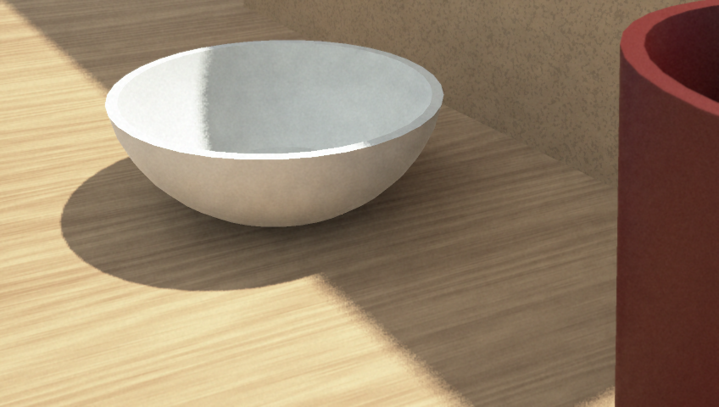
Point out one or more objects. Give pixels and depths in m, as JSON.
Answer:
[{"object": "bowl", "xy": [275, 119], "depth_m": 0.269}]

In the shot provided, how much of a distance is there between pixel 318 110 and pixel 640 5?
0.100 meters

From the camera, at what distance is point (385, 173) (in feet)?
0.690

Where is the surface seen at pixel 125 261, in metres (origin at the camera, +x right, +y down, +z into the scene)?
(-0.058, 0.014, 0.213)

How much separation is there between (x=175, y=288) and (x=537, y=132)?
0.128 meters

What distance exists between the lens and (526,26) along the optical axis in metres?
0.263

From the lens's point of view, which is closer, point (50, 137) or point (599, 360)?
point (599, 360)

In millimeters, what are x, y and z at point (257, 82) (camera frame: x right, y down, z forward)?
(-32, -38, 270)

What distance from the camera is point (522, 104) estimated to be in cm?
27.4

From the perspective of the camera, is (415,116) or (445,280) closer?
(445,280)

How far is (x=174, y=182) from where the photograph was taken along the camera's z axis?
0.675 feet

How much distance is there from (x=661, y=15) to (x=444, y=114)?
17.7 cm

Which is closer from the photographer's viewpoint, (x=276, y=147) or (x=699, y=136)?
(x=699, y=136)

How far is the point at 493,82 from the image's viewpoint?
283 mm

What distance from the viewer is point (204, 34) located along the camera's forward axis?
15.11 inches

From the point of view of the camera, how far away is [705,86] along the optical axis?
0.133 m

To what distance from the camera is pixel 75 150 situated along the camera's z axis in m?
0.272

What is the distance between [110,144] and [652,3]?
0.168 metres
